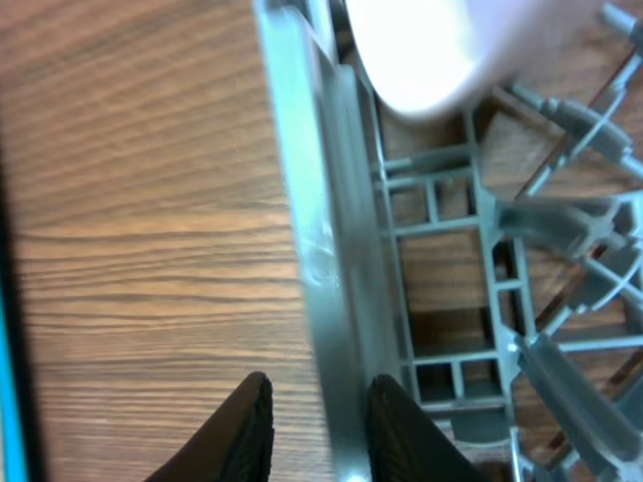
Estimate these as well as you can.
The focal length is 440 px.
Figure out whether the grey dish rack near column 618, row 233 lies left or right of the hand.
=> right
State the up/down offset of the grey dish rack near column 618, row 233 from the gripper's pointing line in the tool frame. Answer in inches. Use signs: + is down.
=> -0.3
